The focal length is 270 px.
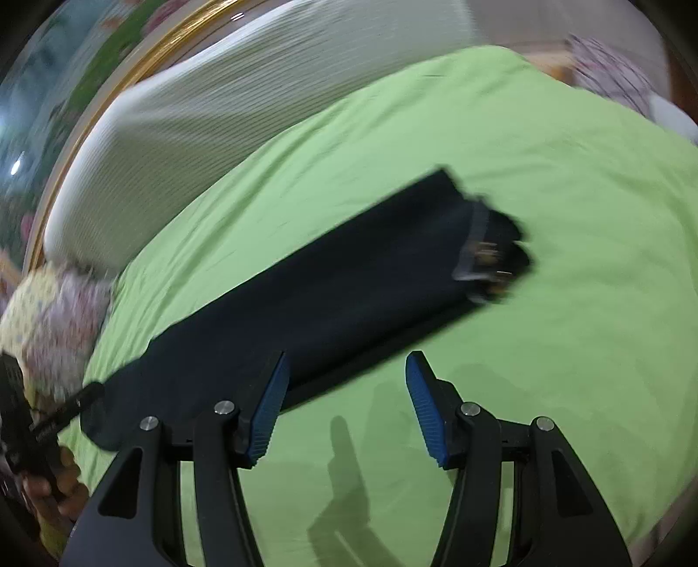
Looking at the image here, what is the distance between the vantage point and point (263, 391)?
8.8cm

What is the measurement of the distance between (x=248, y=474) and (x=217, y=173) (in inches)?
22.73

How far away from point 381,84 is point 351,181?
327mm

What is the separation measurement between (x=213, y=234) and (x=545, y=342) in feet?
1.623

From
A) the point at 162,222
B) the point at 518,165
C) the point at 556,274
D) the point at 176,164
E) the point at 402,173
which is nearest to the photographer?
the point at 556,274

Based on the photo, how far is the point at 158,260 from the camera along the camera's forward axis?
0.513 m

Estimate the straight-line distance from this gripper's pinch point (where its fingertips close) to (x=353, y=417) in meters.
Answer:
0.067

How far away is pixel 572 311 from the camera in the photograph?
0.422 feet

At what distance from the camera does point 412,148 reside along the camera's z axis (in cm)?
31.8

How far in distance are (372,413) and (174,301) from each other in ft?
1.299

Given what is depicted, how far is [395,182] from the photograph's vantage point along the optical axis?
293 mm

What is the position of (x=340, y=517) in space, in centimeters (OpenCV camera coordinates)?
(-0.4, 15.4, 13.1)

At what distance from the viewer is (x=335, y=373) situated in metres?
0.192

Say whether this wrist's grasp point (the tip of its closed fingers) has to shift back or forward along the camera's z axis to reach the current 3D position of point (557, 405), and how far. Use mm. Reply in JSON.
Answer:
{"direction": "back", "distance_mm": 20}

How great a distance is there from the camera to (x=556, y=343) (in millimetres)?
127

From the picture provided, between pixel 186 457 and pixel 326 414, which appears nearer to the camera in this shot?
pixel 186 457

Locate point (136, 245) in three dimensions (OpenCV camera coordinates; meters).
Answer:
(-0.578, -0.117, 0.570)

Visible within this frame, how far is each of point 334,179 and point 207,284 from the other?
0.251 meters

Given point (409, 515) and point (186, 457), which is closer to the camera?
point (186, 457)

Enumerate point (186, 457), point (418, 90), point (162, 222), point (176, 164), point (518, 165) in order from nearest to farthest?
point (186, 457)
point (518, 165)
point (418, 90)
point (176, 164)
point (162, 222)

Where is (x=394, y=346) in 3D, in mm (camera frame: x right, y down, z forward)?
(33, 41, 183)

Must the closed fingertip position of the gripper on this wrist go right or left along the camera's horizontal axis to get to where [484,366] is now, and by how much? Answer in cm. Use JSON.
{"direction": "right", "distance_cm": 8.4}

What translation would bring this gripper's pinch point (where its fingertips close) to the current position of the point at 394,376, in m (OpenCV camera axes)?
(0.031, 0.024, 0.046)

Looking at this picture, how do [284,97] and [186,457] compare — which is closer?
[186,457]

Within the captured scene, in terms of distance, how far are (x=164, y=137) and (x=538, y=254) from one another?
673mm

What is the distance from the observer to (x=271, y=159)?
0.479 m

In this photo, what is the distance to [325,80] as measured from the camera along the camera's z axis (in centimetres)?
44.8
